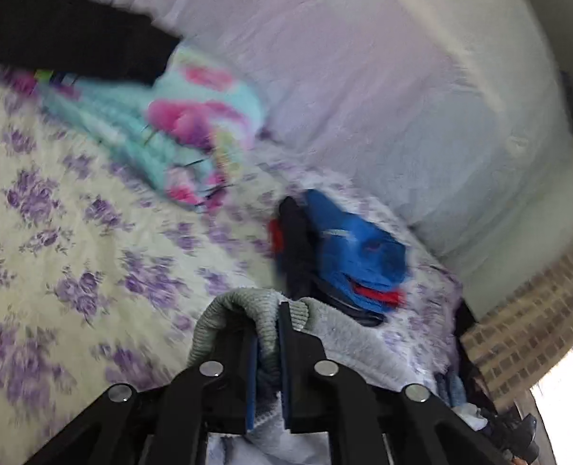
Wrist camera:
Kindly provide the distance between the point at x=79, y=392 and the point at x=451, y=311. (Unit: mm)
1164 mm
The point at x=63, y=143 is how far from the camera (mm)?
279 mm
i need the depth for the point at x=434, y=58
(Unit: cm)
66.0 cm
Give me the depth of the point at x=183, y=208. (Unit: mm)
389 mm
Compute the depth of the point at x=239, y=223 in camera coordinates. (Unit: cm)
49.1 cm
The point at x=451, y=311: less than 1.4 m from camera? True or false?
true
